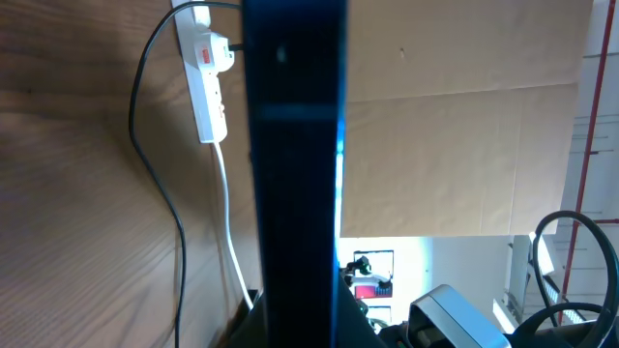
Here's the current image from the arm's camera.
the white adapter at (207, 54) side-to-side offset relative to the gripper: left: 13.9 cm
gripper line to the white adapter at (207, 54), vertical (wrist cam): up: 3.2 cm
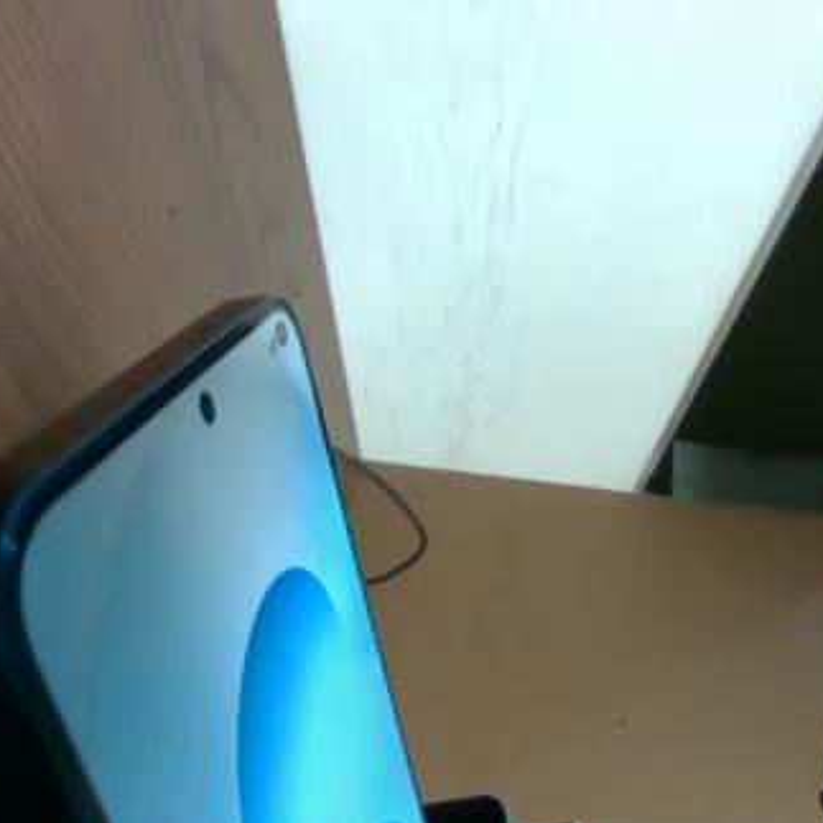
the phone at (136, 633) side-to-side offset relative to the gripper: left: 3.1 cm
gripper line to the phone at (136, 633), vertical (wrist cam): up: 3.0 cm
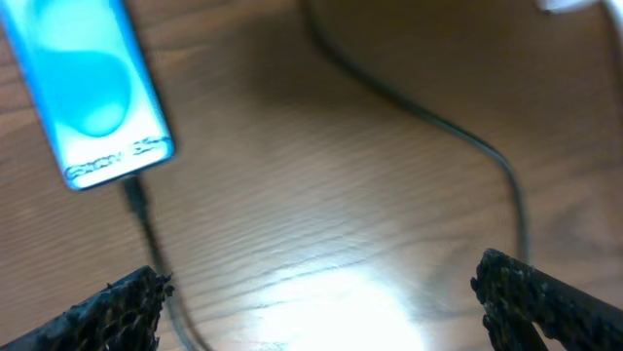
the phone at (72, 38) side-to-side offset relative to the gripper: left: 14.8 cm
gripper line to the phone, vertical (wrist cam): up: 6.7 cm
